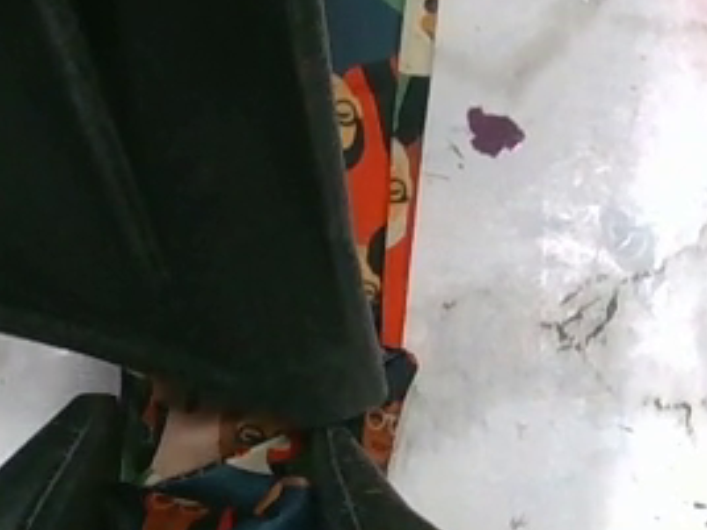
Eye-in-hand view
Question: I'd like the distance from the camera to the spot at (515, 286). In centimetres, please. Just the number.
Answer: 17

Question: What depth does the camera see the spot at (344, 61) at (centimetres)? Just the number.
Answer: 16

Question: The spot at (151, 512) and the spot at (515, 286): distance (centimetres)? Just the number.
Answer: 7

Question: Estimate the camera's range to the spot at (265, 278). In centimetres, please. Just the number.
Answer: 12

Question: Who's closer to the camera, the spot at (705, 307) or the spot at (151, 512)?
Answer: spot at (151, 512)

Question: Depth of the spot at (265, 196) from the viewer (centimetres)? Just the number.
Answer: 11

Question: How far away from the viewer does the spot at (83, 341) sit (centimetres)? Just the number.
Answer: 11

